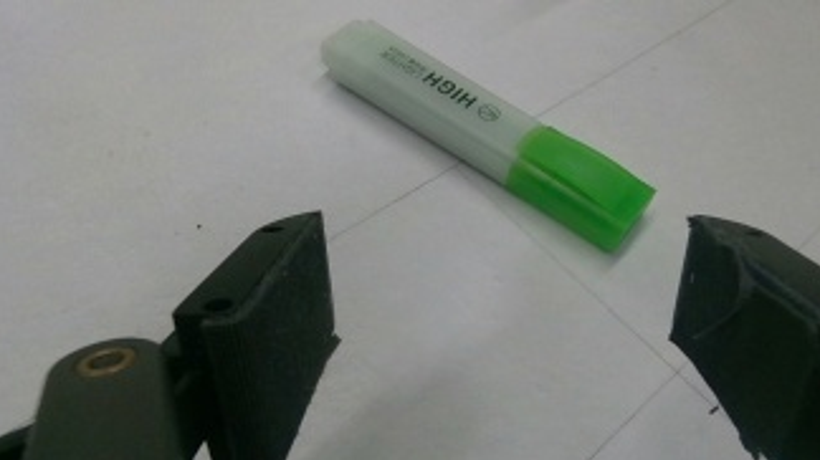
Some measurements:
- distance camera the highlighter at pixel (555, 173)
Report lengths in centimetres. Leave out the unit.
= 16.1
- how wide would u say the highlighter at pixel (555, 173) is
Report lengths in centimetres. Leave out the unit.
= 2.3
